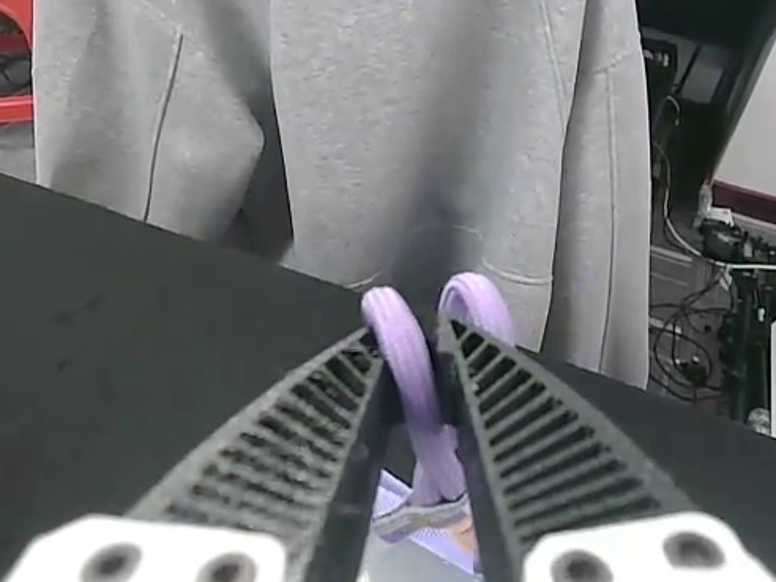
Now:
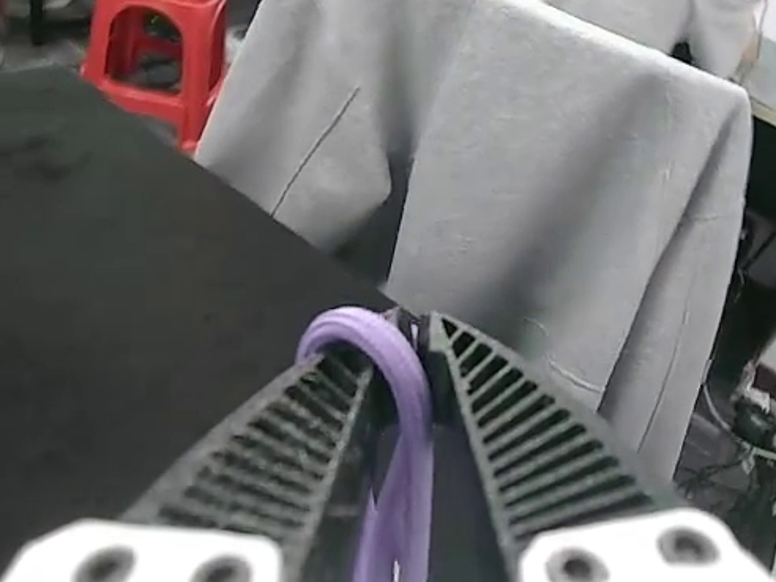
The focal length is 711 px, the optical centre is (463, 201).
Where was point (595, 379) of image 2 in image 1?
[539, 272]
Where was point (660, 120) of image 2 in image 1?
out of view
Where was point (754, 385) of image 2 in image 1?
[714, 204]
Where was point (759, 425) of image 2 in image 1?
[727, 240]
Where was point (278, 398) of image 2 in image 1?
on the gripper
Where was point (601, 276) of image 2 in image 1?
[514, 164]
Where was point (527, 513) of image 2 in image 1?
on the gripper
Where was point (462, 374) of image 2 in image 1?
on the gripper
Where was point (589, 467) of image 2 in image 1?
on the gripper
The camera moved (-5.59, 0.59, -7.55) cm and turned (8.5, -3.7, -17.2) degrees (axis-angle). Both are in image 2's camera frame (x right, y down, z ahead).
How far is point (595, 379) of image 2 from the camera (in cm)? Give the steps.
In image 1: (539, 272)
Lens distortion: small
Corrected for the turn = (539, 272) rotated by (-8.5, 3.7, 17.2) degrees = (547, 408)
Disparity in x = 547 − 595 = -48 px
Pixels from centre = 547 − 463 = 84 px
Depth = (focal length × move right − pixels from centre × move ahead) ÷ disparity = (711 × (-5.59) − 84 × (-7.55)) ÷ (-48) = (-3974.49 − (-634.2)) ÷ (-48) = -3340.29 ÷ (-48) = 69.6 cm
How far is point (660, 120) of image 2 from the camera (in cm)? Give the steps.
In image 1: out of view, so can't triangulate
Depth ≈ 61.9 cm
